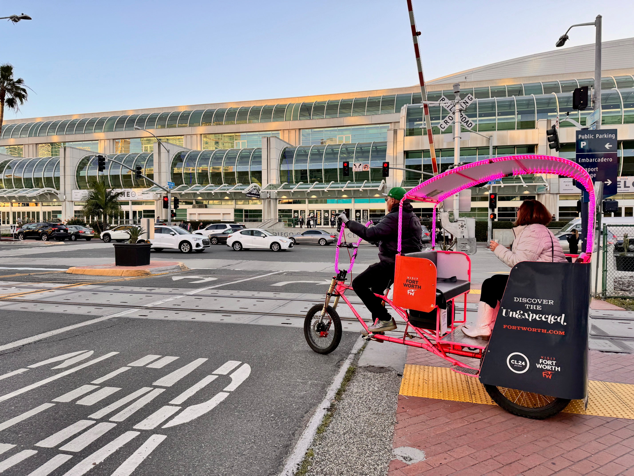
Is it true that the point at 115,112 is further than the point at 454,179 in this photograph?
Yes

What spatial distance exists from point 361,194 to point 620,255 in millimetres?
32297

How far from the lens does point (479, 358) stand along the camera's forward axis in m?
4.22

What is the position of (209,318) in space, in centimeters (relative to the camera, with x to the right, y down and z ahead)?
(-189, 142, 776)

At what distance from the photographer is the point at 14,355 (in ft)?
18.2

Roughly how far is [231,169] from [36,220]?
98.0ft

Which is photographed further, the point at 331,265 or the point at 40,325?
the point at 331,265

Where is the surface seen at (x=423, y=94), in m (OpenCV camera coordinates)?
(3.26, -4.40, 13.47)

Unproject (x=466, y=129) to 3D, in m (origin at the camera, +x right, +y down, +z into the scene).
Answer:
(14.60, -10.63, 42.88)

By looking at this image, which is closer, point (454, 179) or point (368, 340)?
point (454, 179)

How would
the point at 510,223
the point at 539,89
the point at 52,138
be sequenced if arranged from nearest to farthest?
the point at 510,223 < the point at 539,89 < the point at 52,138

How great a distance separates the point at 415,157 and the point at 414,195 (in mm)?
41335

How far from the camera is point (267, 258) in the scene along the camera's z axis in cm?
2170

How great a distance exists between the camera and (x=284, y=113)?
58.7 metres

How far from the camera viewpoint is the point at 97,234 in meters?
45.3

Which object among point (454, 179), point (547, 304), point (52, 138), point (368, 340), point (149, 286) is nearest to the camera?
point (547, 304)

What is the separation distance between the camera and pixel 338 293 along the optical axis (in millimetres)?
5402

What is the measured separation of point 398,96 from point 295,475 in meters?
55.4

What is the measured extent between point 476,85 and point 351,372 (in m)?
57.6

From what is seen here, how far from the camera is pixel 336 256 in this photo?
4961mm

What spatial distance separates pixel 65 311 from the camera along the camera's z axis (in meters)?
8.27

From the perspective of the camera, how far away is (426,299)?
4.33 meters

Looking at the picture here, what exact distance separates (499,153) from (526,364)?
143ft
